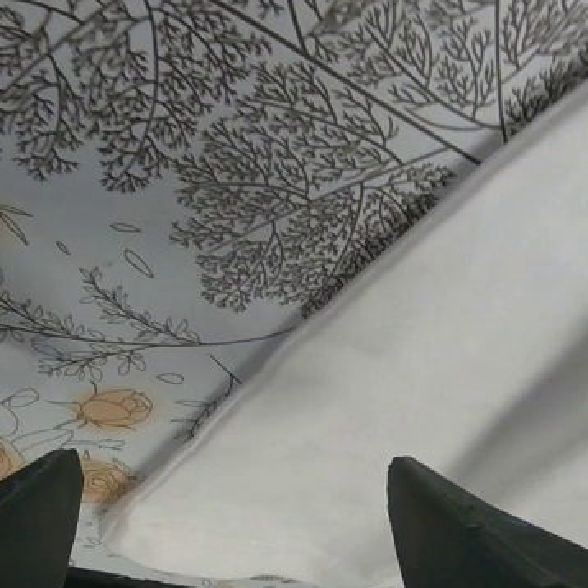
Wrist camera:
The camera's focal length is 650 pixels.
Measure how far the flower at (x=112, y=408) is from the gripper's fingertips. 4.5 centimeters
After a 7.8 centimeters push forward along its pointing axis, is the end effector still shy of the fabric at (x=562, y=344)? no
The fabric at (x=562, y=344) on the left side of the tool? no
